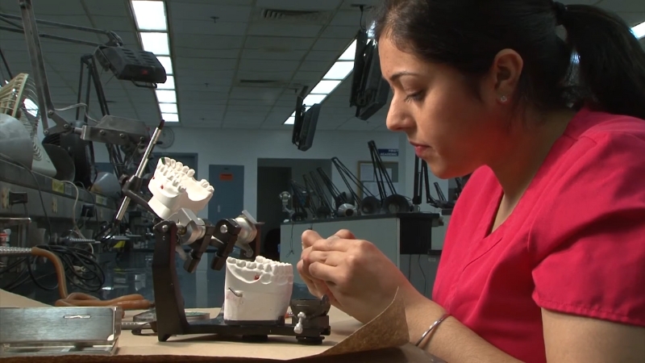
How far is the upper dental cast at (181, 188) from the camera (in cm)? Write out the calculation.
Endpoints: (148, 188), (213, 188)
Real span ≈ 6.5 cm
Span in pixels = 213 − 148 = 65 px
Focal length ≈ 620 px
Depth = focal length × real span ÷ span in pixels = 620 × 6.5 ÷ 65 = 62.0 cm
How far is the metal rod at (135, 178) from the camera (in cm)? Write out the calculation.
Endpoints: (162, 119), (116, 221)
Real span ≈ 12.5 cm
Span in pixels = √((162 − 116)² + (221 − 119)²) = 112 px
Depth = focal length × real span ÷ span in pixels = 620 × 12.5 ÷ 112 = 69.2 cm
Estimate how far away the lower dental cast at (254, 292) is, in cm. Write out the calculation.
Endpoints: (224, 288), (292, 288)
Real span ≈ 6.6 cm
Span in pixels = 292 − 224 = 68 px
Depth = focal length × real span ÷ span in pixels = 620 × 6.6 ÷ 68 = 60.2 cm
